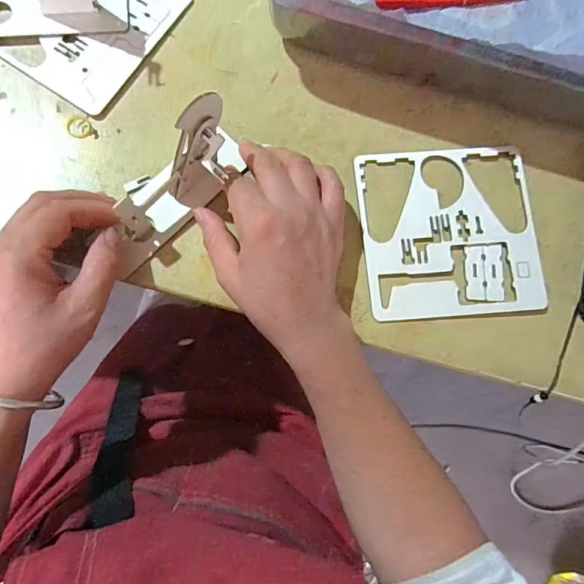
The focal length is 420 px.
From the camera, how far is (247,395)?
51.2cm

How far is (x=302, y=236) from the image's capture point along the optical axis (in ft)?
0.95

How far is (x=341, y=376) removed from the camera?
0.969 feet

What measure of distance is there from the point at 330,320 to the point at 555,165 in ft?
0.85

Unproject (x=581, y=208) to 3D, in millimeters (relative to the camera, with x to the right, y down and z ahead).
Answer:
(246, -70, 388)

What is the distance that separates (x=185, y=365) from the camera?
1.828 ft

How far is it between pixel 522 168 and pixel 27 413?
0.44 meters

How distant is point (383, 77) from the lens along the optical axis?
382 mm

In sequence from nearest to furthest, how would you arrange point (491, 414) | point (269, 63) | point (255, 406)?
1. point (269, 63)
2. point (255, 406)
3. point (491, 414)

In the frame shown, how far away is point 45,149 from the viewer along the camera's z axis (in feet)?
1.10

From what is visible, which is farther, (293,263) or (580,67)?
(580,67)

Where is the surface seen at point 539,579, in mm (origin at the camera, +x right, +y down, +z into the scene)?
(609, 713, 1065)

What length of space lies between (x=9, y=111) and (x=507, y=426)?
43.64 inches

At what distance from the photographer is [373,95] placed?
0.38m

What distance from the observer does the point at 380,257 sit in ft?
1.16

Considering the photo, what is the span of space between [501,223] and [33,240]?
355 mm

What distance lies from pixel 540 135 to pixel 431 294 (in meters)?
0.18

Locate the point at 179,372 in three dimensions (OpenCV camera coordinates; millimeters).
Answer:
(-150, 107, 540)

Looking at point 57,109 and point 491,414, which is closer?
point 57,109

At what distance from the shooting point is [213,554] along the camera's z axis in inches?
9.52

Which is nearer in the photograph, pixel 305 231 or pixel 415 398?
pixel 305 231

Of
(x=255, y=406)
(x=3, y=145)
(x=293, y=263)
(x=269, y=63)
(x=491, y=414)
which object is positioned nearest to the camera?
(x=293, y=263)

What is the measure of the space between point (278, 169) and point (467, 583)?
0.31 m
